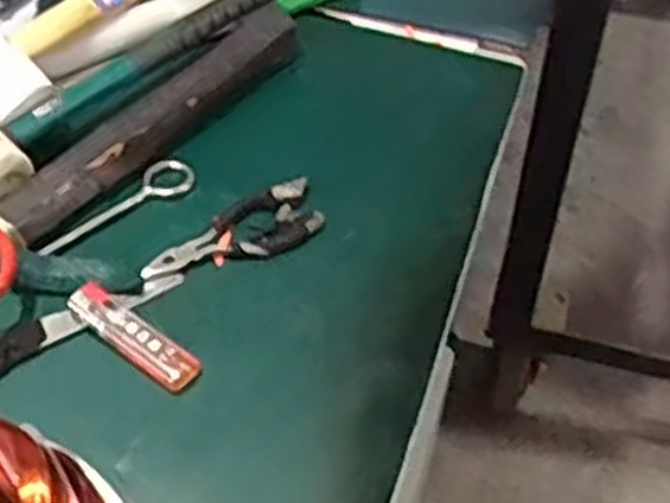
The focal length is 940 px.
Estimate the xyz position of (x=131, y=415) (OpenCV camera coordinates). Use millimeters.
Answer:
(-111, 89, 515)

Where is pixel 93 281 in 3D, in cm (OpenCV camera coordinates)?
(-14.4, 1.8, 56.4)

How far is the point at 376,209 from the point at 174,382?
0.180 meters

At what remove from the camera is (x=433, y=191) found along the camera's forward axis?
0.633 metres

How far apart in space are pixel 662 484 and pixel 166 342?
976 millimetres

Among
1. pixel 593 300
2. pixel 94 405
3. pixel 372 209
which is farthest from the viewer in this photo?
pixel 593 300

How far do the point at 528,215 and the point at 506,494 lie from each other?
0.393 meters

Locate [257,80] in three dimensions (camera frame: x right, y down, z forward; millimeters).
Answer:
(-54, -121, 668)

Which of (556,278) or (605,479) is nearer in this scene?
(605,479)

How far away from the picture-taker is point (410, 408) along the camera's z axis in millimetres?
525

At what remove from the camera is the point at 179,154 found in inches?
25.12

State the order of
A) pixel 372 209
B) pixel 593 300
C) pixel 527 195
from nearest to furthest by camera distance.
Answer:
pixel 372 209, pixel 527 195, pixel 593 300

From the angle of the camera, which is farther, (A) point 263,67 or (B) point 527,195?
(B) point 527,195

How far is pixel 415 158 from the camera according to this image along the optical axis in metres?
0.643

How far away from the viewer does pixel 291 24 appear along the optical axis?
27.45 inches

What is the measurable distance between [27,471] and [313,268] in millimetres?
293

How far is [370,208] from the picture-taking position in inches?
24.37

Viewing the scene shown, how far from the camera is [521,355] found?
1.293 metres

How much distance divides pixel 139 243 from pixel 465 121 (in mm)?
242

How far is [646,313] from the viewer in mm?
1477

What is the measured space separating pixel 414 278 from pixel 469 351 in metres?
0.726

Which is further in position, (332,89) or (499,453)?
(499,453)

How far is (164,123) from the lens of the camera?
0.634m
